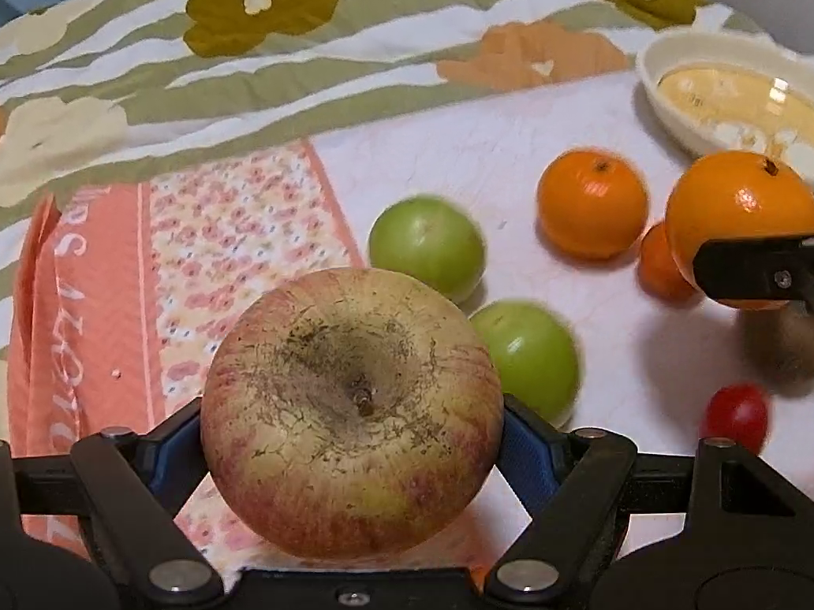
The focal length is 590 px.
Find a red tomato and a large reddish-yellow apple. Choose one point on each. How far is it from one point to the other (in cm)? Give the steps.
Red tomato: at (735, 416), depth ≈ 18.9 cm
Large reddish-yellow apple: at (352, 412), depth ≈ 11.3 cm
Difference across the image ≈ 15.1 cm
Depth difference = 18.9 − 11.3 = 7.6 cm
Distance = √(difference across the image² + depth difference²) = √(15.1² + 7.6²) = 16.9 cm
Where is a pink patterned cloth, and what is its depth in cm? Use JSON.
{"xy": [175, 278], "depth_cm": 30.2}
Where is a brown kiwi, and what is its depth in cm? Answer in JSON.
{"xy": [786, 349], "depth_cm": 19.9}
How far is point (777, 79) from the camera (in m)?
0.371
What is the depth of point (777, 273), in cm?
12.3
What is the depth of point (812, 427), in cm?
19.9
